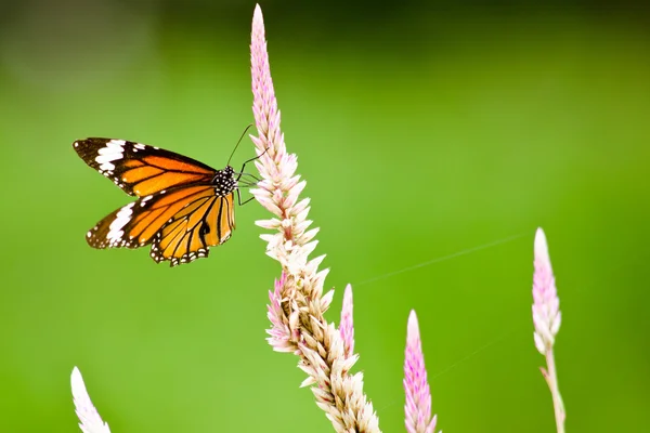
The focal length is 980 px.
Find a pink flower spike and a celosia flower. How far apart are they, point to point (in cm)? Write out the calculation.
Pink flower spike: pixel (544, 298), depth ≈ 27.6 cm
Celosia flower: pixel (348, 323), depth ≈ 28.9 cm
Gap in the image plane ≈ 5.6 cm
Depth gap = 28.9 − 27.6 = 1.3 cm
Total distance = √(gap in the image plane² + depth gap²) = √(5.6² + 1.3²) = 5.7 cm
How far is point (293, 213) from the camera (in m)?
0.30
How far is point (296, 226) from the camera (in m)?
0.29
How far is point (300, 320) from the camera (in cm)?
29.4
